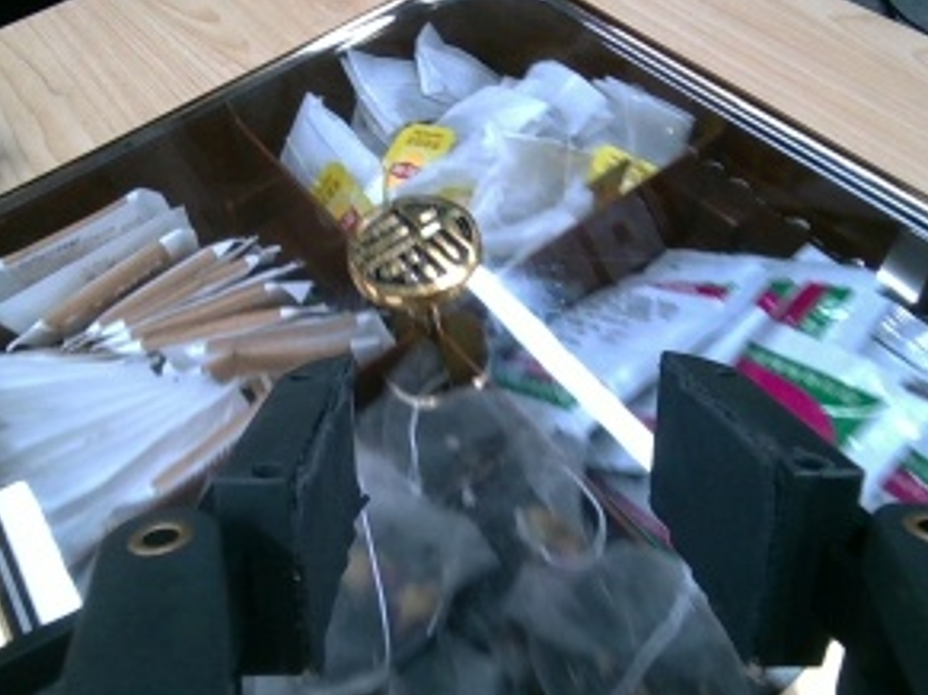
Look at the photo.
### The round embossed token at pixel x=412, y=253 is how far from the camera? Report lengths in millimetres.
167 millimetres

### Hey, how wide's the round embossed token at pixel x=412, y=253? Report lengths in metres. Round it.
0.03 metres

